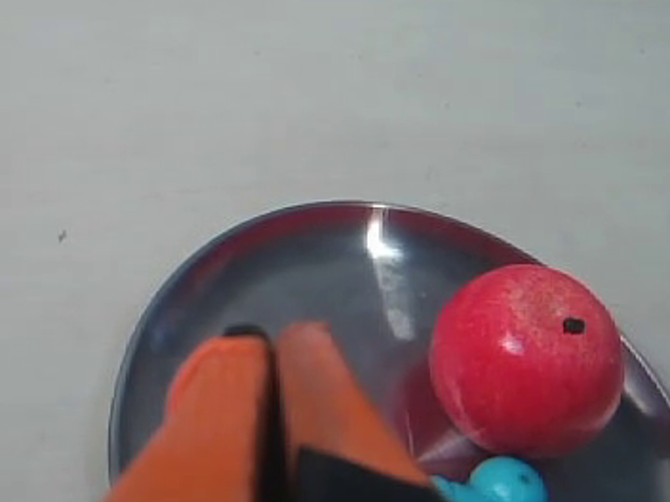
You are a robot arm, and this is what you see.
Q1. Estimate the distance from the camera to the steel plate at (318, 272). Measure in millimeters. Roughly is fine. Number only.
A1. 452

Q2. What depth does the camera see the spot at (292, 73) at? Measure in millimeters. Roughly is fine. Number only.
A2. 557

Q3. The steel plate at (318, 272) is how far from the spot at (292, 73)? Measure in millimeters. Roughly is fine. Number only.
A3. 158

Q4. Quick one: depth of the spot at (33, 417)? Measure in millimeters. Roughly is fine. Number only.
A4. 377

Q5. How far does the spot at (446, 78) lie from the point of view of this shot? Measure in millimeters. Roughly is fine. Number only.
A5. 593

Q6. Nearer to camera: the spot at (86, 90), or the spot at (128, 295)?
A6. spot at (128, 295)

Q7. The spot at (623, 29) and the spot at (2, 358): which one is nearer to the camera?
A7. spot at (2, 358)

